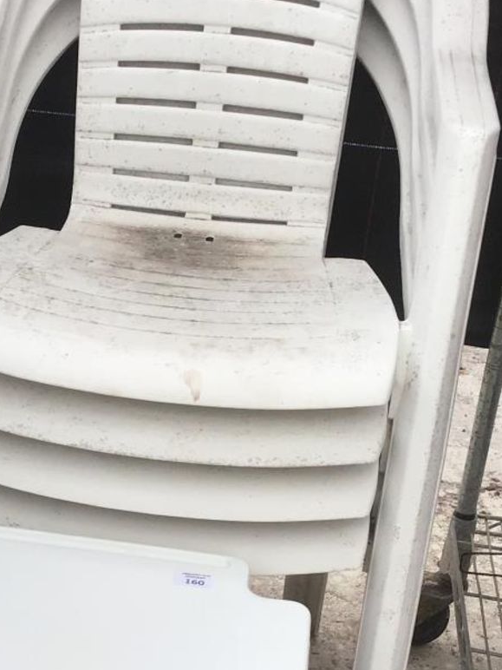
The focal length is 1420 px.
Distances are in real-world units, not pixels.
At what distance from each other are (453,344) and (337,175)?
0.91 metres

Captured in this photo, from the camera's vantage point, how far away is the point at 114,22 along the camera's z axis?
5.75 feet

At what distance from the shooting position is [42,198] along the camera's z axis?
246 cm

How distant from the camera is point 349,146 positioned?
237 centimetres

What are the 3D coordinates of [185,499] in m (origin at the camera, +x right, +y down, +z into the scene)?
(-0.06, 0.16, 1.38)

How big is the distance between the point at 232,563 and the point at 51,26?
31.6 inches

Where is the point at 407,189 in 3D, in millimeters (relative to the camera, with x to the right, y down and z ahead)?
(165, -153, 1589)

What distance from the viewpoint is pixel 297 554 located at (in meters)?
1.41

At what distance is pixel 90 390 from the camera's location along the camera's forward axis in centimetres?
134

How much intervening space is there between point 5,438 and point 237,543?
0.84 feet

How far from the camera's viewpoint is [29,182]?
2.45 meters

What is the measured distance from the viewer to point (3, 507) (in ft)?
4.71

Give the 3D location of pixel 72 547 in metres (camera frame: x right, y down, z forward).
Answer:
(-0.16, 0.20, 1.30)

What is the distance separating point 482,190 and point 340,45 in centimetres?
43

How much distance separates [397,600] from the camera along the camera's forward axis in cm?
143

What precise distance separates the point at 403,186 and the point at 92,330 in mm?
419

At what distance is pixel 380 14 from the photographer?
1776 mm

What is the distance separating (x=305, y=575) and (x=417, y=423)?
39cm
